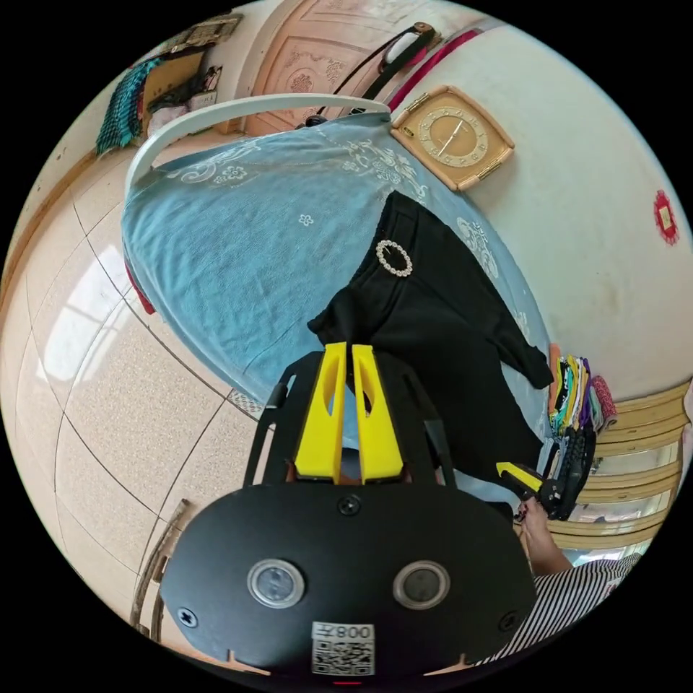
<question>Can you measure pixel (531, 380) to pixel (293, 206)? Use m. A rough figure will do. Answer in JSON.</question>
<answer>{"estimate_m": 0.80}</answer>
<question>Quick one: pixel (470, 201) nearer the lens than pixel (293, 206)? Answer in JSON.</question>
<answer>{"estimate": false}</answer>
<question>How far is pixel (489, 262) from me, looking through this camera? Use m. A rough figure will do. Answer in JSON.</question>
<answer>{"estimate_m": 0.49}</answer>
<question>How do pixel (531, 380) and pixel (320, 214) compare, which is closer to the camera? Answer in JSON.</question>
<answer>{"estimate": "pixel (320, 214)"}</answer>
